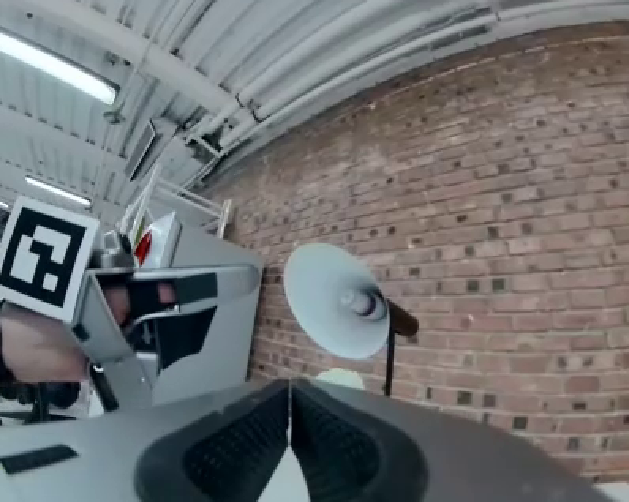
**Does the surface at column 316, row 44 lie farther from the camera than the surface at column 81, row 247? True or false?**
True.

**Please report the distance between the lens and the surface at column 293, row 51. Measure in mm. A rough figure will do.**
Seen from the camera, the surface at column 293, row 51 lies at a depth of 1084 mm.

**Which sits closer to the camera, the surface at column 381, row 224 or the surface at column 177, row 103, in this frame?**
Of the surface at column 381, row 224 and the surface at column 177, row 103, nearest the camera position is the surface at column 381, row 224.

**Work out how far the surface at column 334, row 60 is from the camera's viewpoint. Measure in mm. A rough figure will do.**
In this image, the depth of the surface at column 334, row 60 is roughly 1121 mm.

**Camera-to-surface at column 256, row 370 range, in mm? A rough figure will do.**
In camera coordinates, the surface at column 256, row 370 has a depth of 1139 mm.

